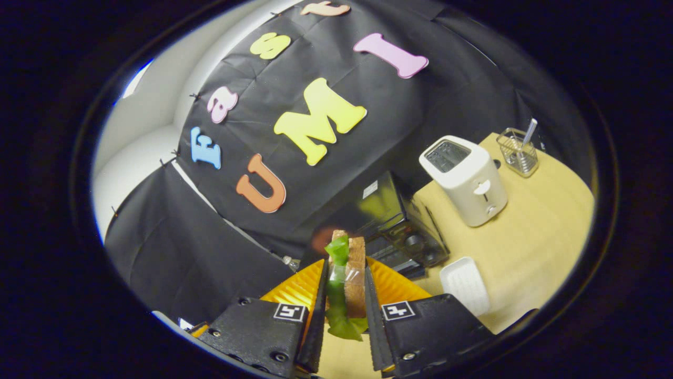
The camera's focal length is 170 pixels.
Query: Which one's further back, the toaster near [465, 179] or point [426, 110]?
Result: Point [426, 110].
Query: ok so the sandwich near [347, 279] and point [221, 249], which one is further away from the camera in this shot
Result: Point [221, 249].
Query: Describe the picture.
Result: A fisheye view shows a gripper holding a sandwich near a table with kitchen items, in front of a black curtain with colourful letters.
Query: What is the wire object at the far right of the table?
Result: It is a small wire basket with something sticking out of it.
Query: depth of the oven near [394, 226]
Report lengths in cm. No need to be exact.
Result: About 25cm.
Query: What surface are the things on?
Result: A light wood-coloured table.
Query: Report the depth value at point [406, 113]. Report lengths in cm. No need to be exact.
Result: About 53cm.
